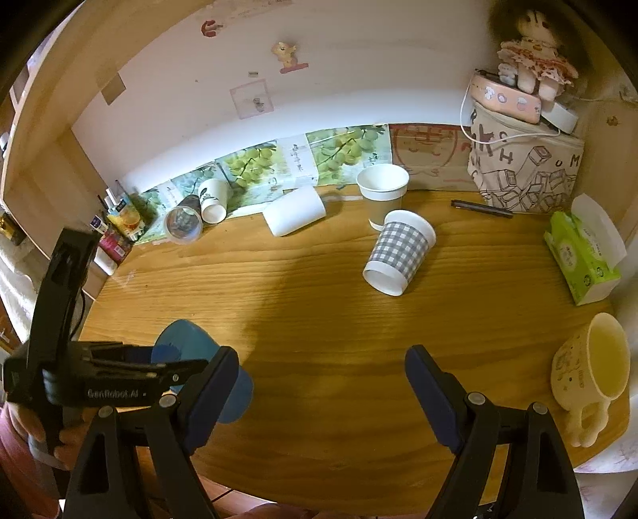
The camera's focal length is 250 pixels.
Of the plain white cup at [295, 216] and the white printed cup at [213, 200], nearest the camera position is the plain white cup.
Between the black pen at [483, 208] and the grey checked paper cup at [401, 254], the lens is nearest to the grey checked paper cup.
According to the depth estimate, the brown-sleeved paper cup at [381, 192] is 11.4 in from the camera.
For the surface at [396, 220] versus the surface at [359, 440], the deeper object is the surface at [396, 220].
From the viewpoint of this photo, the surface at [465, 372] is 8.6 in away.
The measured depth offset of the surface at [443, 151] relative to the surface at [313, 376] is 5.2 in.
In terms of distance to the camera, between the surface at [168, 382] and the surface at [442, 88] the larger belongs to the surface at [442, 88].
